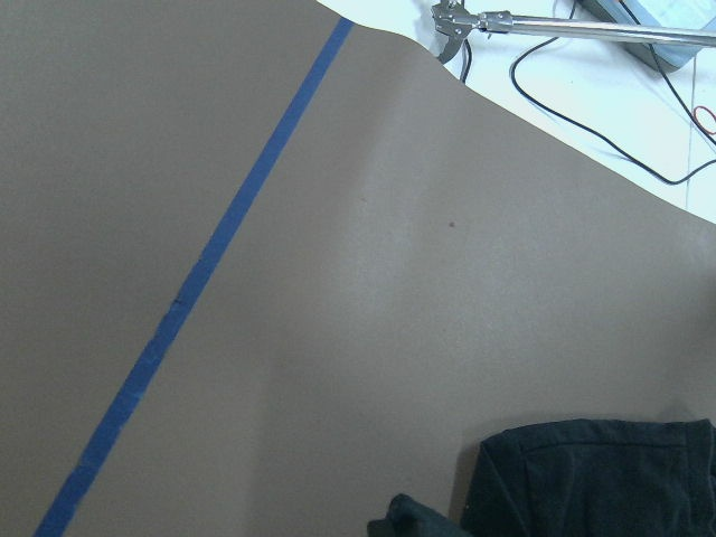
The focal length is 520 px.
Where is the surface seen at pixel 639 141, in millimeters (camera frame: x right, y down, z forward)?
(319, -148, 591)

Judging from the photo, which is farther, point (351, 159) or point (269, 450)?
point (351, 159)

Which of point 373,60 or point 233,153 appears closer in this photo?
point 233,153

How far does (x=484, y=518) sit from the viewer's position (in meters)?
0.263

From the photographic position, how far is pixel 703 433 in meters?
0.332

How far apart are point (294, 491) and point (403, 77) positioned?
10.82 inches

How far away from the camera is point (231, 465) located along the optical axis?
0.791 feet

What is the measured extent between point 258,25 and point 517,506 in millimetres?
328

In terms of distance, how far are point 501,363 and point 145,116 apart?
24.9cm

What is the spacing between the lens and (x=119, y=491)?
22.3 centimetres

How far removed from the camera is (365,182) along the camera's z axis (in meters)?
0.323

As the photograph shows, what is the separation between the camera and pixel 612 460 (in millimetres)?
301

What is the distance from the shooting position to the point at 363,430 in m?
0.267

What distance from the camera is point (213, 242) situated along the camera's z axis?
0.911ft

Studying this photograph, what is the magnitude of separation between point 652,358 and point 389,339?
187mm

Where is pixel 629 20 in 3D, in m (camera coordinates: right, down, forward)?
(0.323, -0.300, 0.619)

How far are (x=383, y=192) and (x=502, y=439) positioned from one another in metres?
0.159

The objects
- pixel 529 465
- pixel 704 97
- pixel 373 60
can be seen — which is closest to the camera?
pixel 529 465

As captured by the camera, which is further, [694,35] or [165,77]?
[694,35]

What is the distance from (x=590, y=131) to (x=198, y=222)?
0.465 metres

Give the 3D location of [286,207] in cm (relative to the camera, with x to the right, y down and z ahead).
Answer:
(-4.1, -3.7, 29.9)

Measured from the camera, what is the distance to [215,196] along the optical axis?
288 millimetres

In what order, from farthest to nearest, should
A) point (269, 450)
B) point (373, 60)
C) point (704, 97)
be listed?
point (704, 97) → point (373, 60) → point (269, 450)
